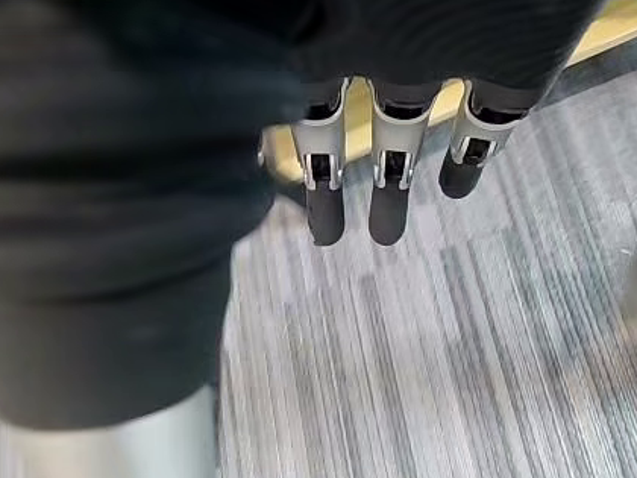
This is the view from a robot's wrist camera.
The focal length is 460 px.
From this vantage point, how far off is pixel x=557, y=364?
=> Roughly 50.1 centimetres.
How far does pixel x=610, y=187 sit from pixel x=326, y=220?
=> Roughly 49.0 centimetres.
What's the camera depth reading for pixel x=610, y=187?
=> Roughly 51.4 centimetres.
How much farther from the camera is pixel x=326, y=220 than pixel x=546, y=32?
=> Roughly 10.0 centimetres.
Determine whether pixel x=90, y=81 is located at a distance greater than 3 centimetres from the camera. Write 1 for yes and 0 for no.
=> 1
